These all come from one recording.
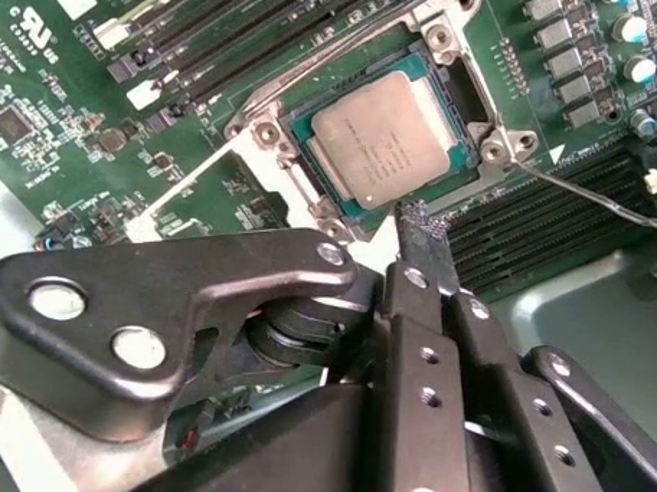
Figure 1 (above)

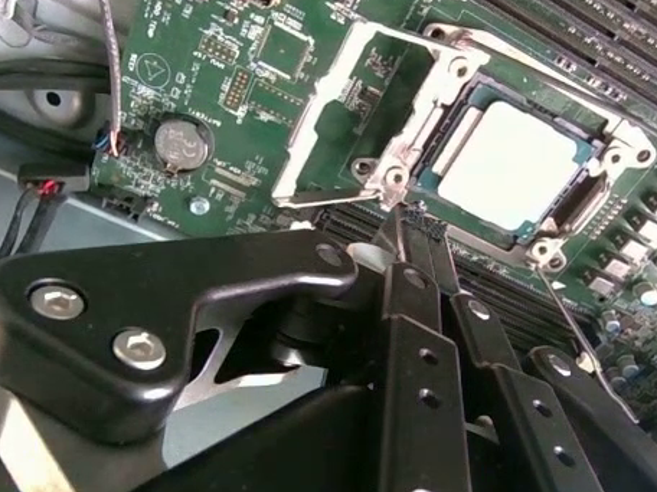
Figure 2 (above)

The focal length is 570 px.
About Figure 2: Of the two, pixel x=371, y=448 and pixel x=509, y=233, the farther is pixel x=509, y=233.
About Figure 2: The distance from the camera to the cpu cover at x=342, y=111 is 218mm.
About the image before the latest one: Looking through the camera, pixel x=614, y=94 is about 203mm away.
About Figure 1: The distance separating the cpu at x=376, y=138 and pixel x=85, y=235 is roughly 132mm.
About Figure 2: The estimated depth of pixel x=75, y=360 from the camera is 68mm.
